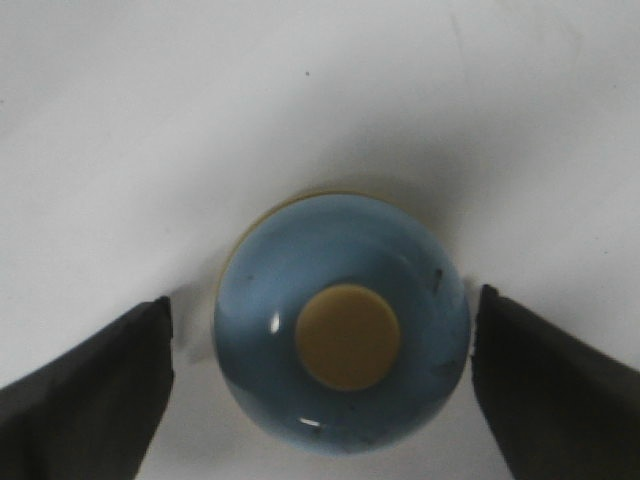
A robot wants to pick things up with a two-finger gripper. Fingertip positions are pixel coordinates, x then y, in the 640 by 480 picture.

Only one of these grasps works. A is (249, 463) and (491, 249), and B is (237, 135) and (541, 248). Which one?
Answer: A

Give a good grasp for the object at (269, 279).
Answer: [[182, 361], [486, 261]]

